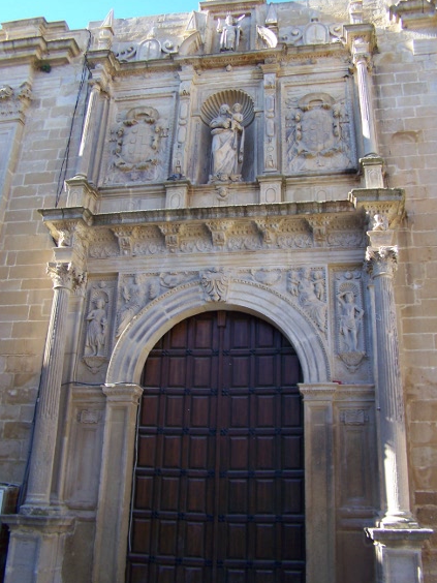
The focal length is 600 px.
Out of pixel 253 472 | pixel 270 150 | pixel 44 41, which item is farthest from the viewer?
pixel 44 41

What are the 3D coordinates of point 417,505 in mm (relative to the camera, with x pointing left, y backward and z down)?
(-2224, -6692, 2391)

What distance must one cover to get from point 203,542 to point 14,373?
335cm

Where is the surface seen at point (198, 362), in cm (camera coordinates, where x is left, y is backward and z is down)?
(26, -800, 94)

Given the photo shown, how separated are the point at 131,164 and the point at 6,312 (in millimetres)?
2859

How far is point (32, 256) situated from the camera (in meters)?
8.84

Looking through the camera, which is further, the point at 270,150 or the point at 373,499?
the point at 270,150

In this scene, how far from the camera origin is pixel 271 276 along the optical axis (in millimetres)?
7921

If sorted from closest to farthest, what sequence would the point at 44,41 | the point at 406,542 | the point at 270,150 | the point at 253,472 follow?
the point at 406,542
the point at 253,472
the point at 270,150
the point at 44,41

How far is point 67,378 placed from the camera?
7856 millimetres

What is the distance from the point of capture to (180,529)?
7241 millimetres

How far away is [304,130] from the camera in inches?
352

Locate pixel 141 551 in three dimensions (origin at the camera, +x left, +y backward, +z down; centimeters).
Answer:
(93, -723, 312)

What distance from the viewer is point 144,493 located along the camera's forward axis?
747 centimetres

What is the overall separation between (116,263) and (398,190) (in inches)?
152

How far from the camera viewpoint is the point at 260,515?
281 inches

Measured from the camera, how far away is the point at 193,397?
25.7ft

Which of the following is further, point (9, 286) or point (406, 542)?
point (9, 286)

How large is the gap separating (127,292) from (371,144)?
12.7 ft

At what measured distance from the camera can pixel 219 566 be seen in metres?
7.02

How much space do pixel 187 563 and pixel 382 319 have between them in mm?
3687

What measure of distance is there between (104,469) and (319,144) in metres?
5.36

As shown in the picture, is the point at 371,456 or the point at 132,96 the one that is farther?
the point at 132,96
